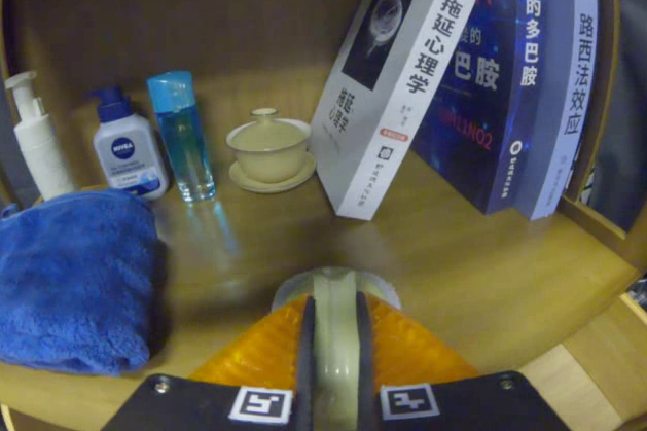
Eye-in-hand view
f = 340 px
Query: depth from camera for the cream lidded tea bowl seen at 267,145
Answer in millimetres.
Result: 287
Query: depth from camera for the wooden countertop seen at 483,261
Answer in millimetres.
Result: 225
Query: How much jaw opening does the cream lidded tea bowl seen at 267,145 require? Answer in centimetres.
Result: 7.0
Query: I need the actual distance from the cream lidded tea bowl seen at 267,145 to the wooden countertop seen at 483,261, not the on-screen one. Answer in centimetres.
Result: 20.7
